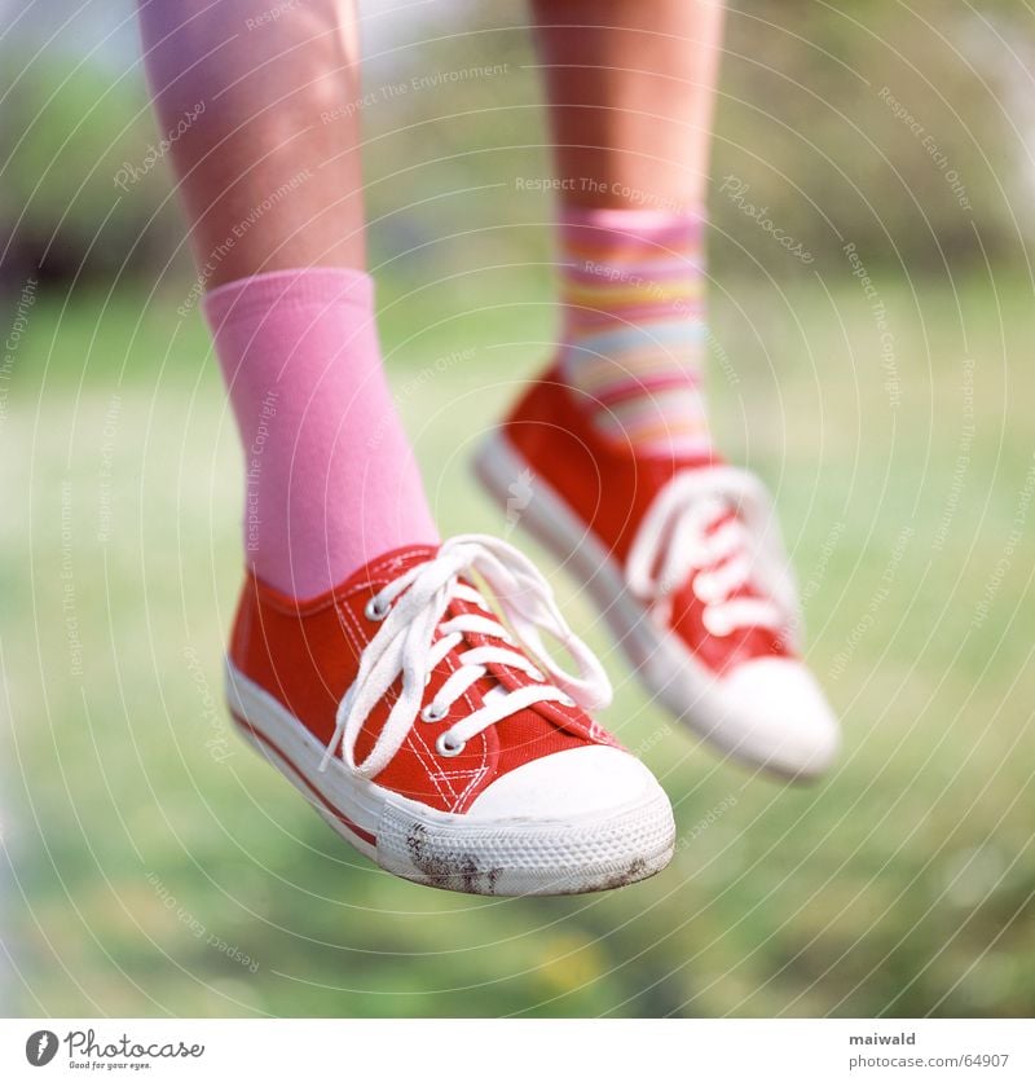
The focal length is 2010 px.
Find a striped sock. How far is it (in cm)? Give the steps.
Location: (637, 325)
Opposite edges: (616, 211), (657, 454)
Size in the image = √((657 - 616)² + (454 - 211)²) = 246 px
True size ≈ 10.6 cm
Distance from the camera = focal length · true size / size in the image = 2010 · 10.6 / 246 = 86.6 cm
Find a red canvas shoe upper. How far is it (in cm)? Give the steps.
Location: (347, 634)
Opposite edges: (236, 624), (616, 746)
Size in the image = √((616 - 236)² + (746 - 624)²) = 399 px
True size ≈ 14.8 cm
Distance from the camera = focal length · true size / size in the image = 2010 · 14.8 / 399 = 74.6 cm
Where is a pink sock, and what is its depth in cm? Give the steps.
Location: (316, 429)
Opposite edges: (282, 271), (344, 576)
Size in the image = √((344 - 282)² + (576 - 271)²) = 311 px
True size ≈ 11.7 cm
Distance from the camera = focal length · true size / size in the image = 2010 · 11.7 / 311 = 75.6 cm
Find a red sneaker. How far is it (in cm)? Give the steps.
Location: (449, 726)
Opposite edges: (243, 594), (663, 866)
Size in the image = √((663 - 243)² + (866 - 594)²) = 500 px
True size ≈ 18.1 cm
Distance from the camera = focal length · true size / size in the image = 2010 · 18.1 / 500 = 72.8 cm
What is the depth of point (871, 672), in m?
0.877
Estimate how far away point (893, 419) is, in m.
0.916
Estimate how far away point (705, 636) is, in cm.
84.3
